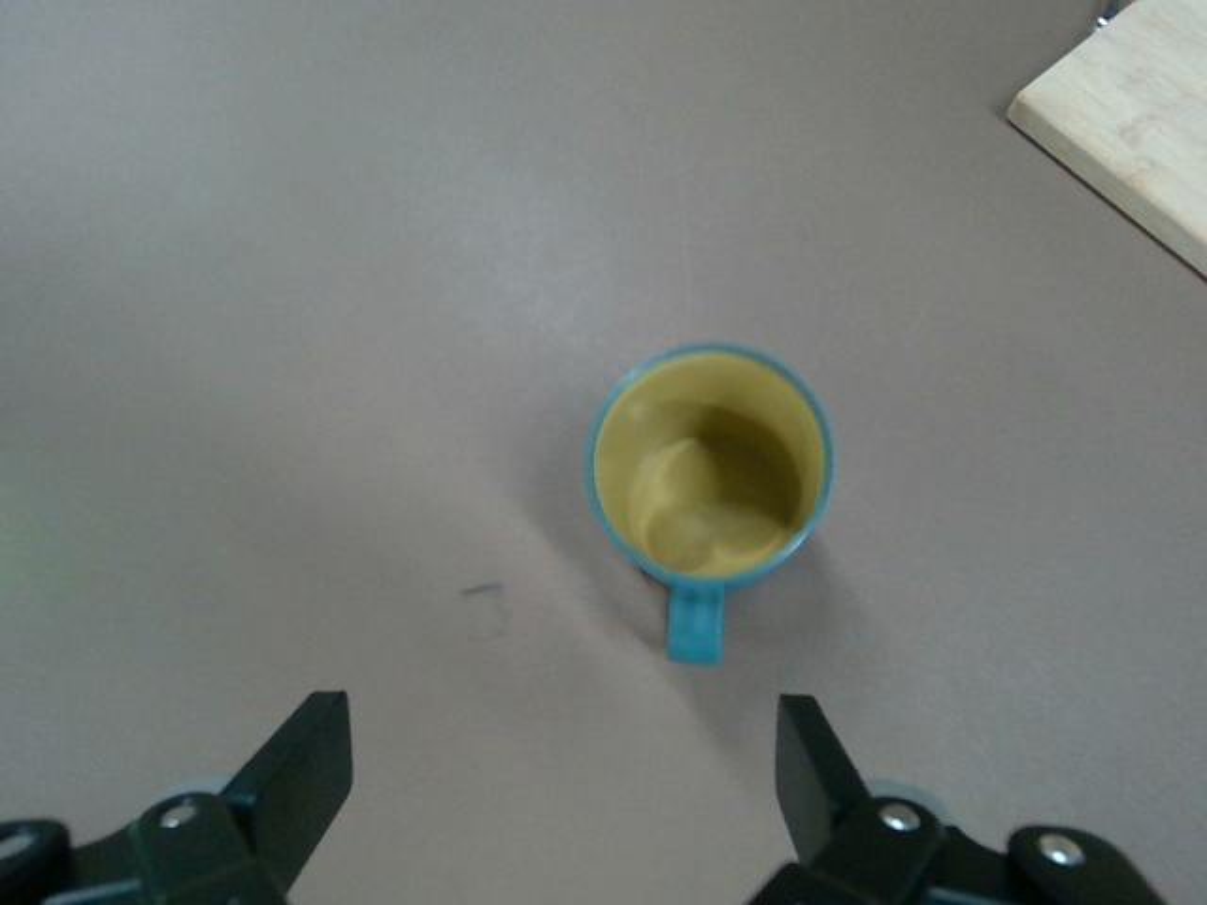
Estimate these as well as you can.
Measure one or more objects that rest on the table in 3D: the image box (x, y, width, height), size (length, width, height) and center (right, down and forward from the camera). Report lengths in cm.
- blue mug: [587, 345, 247, 321]; [9.8, 8.2, 9.0]; [3.6, 2.1, 29.0] cm

